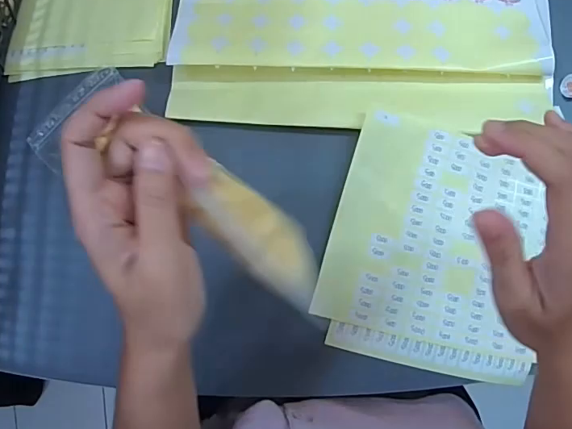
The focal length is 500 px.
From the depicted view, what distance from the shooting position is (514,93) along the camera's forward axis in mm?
384

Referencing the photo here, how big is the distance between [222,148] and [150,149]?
19.6 cm

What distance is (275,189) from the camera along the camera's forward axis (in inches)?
14.80

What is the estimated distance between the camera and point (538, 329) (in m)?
0.208

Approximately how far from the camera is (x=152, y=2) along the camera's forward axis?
16.07 inches

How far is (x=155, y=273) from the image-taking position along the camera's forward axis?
192mm

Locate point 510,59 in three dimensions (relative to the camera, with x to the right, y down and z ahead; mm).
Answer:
(187, -128, 372)

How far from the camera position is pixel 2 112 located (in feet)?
1.313

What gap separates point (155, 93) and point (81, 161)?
0.228m

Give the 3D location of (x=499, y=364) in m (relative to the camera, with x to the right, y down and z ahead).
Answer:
(0.164, 0.123, 0.354)

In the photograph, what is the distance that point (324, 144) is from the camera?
14.73 inches

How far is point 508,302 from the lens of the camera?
0.202 metres

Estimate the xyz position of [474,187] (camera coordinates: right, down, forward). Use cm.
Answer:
(14.9, -2.0, 37.6)

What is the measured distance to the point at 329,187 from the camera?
14.63 inches

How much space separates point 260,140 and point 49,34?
23.5 cm

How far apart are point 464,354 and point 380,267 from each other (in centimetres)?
9.7
